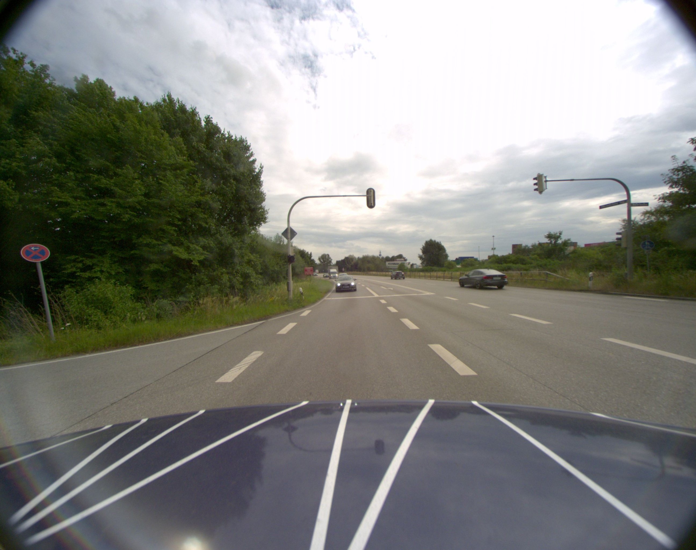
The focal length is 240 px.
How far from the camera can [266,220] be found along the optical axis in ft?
51.2

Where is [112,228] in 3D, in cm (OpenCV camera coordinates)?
(-820, -172, 848)

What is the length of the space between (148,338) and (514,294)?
679 inches

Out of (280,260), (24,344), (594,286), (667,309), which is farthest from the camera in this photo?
(280,260)

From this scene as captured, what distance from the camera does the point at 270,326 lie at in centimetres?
846

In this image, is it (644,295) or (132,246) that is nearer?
(132,246)

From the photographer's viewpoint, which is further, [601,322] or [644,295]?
[644,295]

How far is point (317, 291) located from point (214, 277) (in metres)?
10.0

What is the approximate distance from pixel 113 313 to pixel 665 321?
1573cm

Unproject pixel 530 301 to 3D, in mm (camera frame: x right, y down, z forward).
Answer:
(8489, 1110, 11433)

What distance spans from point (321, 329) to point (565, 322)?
7.18 metres

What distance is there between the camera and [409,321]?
8.07m

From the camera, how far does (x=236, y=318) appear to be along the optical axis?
8775mm

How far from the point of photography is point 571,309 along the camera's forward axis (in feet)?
29.9

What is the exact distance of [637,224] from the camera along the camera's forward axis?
21.1 m

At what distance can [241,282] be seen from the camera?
1399 centimetres

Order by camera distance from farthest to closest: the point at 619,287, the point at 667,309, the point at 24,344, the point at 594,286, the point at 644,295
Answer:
the point at 594,286
the point at 619,287
the point at 644,295
the point at 667,309
the point at 24,344

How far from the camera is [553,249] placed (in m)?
45.4

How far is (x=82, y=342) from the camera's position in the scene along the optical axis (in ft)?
18.9

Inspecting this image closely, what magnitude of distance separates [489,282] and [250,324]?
15532mm

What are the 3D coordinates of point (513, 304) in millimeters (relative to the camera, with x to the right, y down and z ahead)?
(7271, 1170, 10811)

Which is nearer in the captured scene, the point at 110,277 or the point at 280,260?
the point at 110,277

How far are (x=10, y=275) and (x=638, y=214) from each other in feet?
141
